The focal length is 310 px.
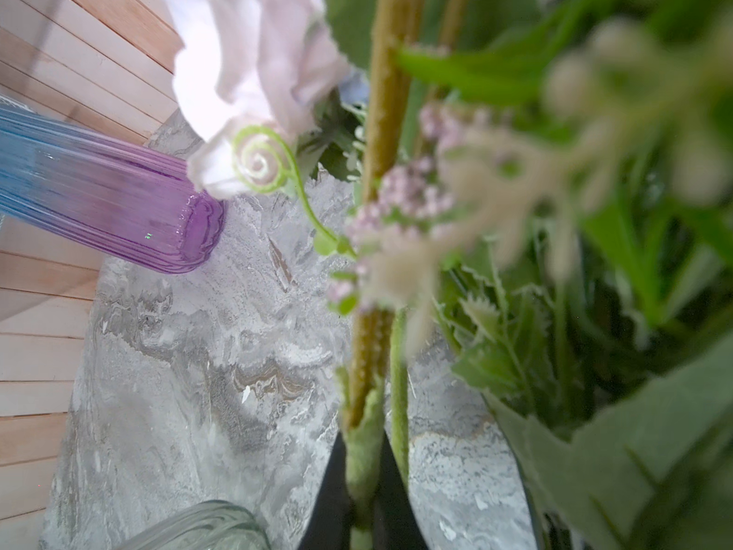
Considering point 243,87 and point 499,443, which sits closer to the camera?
point 243,87

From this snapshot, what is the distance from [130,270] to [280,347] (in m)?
0.364

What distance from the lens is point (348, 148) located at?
0.270 ft

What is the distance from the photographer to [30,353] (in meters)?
0.507

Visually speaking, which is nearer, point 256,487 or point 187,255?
point 256,487

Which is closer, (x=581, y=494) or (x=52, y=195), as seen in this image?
(x=581, y=494)

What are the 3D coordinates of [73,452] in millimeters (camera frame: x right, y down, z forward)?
(-418, 238, 430)

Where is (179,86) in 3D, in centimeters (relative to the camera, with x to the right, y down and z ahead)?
(-4.2, -4.0, 6.7)

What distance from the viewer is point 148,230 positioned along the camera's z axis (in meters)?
0.253

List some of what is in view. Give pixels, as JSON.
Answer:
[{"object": "fuzzy green stem", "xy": [366, 372]}]

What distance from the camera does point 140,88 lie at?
0.476 metres

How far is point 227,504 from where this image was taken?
20.3cm

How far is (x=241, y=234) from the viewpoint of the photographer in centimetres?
27.7

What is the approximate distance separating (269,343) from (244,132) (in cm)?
18.0

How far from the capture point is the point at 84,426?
1.388 feet

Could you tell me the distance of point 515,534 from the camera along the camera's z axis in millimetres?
119

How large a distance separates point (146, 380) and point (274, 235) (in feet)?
0.763

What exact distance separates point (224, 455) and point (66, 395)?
0.534 m
